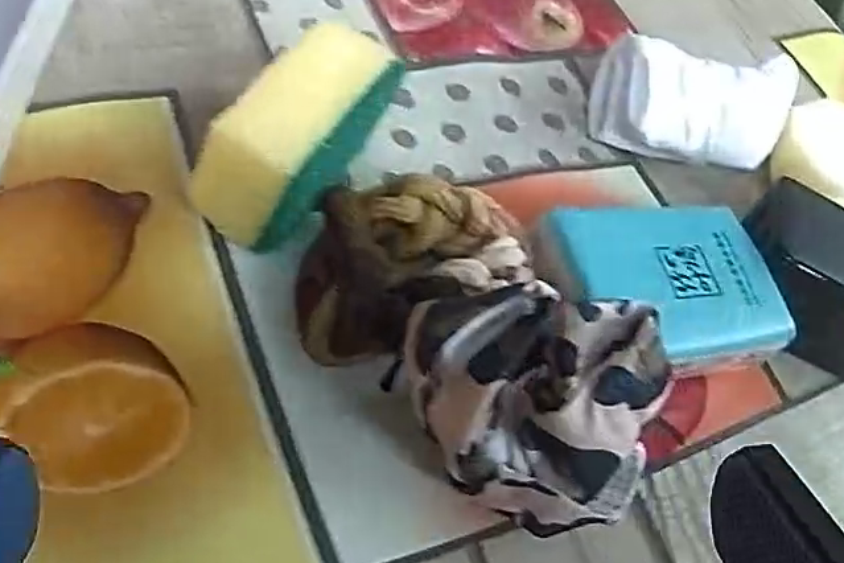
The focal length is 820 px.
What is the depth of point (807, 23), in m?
0.384
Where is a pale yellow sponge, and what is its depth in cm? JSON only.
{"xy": [842, 157], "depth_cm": 28.5}
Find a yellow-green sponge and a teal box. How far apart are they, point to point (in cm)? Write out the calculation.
Yellow-green sponge: at (299, 132), depth ≈ 20.2 cm
Teal box: at (670, 283), depth ≈ 21.6 cm
Offset across the image ≈ 10.8 cm
Depth offset = 21.6 - 20.2 = 1.4 cm
Straight-line distance = sqrt(offset across the image^2 + depth offset^2) = sqrt(10.8^2 + 1.4^2) = 10.9 cm
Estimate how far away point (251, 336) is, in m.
0.211
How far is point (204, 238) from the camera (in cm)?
22.6
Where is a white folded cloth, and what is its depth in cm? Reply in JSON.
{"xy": [688, 94], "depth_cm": 27.0}
